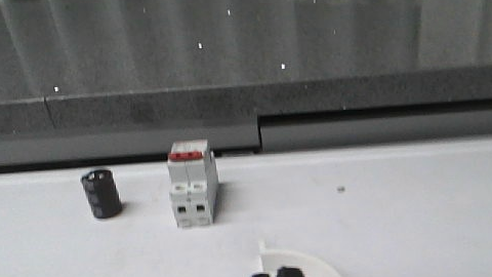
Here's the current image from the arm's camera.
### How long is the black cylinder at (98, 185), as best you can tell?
5.1 cm

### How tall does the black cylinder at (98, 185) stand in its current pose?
5.2 cm

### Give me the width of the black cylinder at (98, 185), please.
2.7 cm

